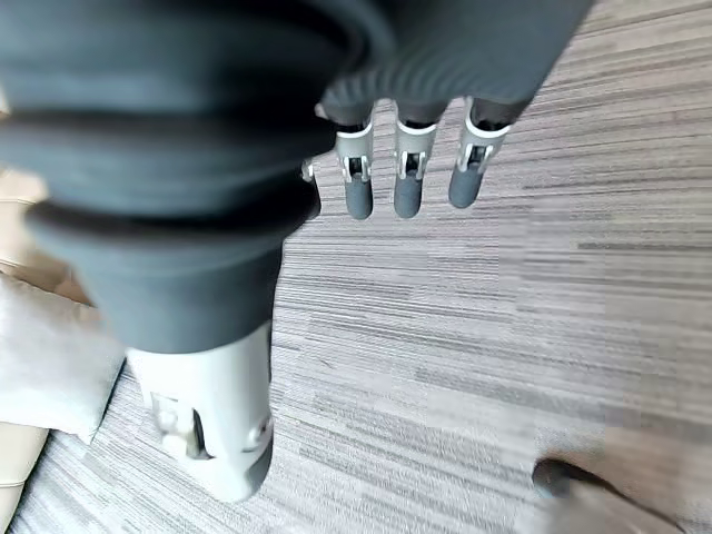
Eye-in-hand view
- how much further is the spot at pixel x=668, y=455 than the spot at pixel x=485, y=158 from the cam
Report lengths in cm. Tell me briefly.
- It's 34.8 cm deeper.
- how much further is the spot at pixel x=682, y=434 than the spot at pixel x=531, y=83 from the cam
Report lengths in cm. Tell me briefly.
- It's 40.8 cm deeper.
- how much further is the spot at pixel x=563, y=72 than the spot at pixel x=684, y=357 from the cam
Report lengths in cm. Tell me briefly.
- It's 26.1 cm deeper.
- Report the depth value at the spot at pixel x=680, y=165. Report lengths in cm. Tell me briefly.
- I'd estimate 59.7 cm.
